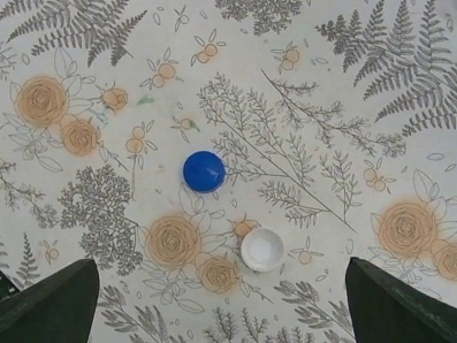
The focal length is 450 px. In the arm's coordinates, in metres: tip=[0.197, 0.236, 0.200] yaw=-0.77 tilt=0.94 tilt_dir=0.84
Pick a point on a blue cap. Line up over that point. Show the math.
Blue cap: at (204, 170)
Spot straight below the gripper: (238, 253)
Error right in the picture ≈ -0.024 m
Error up in the picture ≈ 0.059 m
Picture right, in the arm's axes = (cos(yaw), sin(yaw)) = (cos(-0.77), sin(-0.77)) = (0.718, -0.696)
Picture up, in the arm's axes = (-sin(yaw), cos(yaw)) = (0.696, 0.718)
Move = error right × picture right + error up × picture up = -0.024 × (0.718, -0.696) + 0.059 × (0.696, 0.718) = (0.024, 0.059) m
New position = tip + move = (0.197, 0.236) + (0.024, 0.059) = (0.221, 0.295) m
Distance to move = √(0.024² + 0.059²) = 0.064 m
Lined up before the move (within 0.02 m)? 0.064 ≥ 0.02, so no
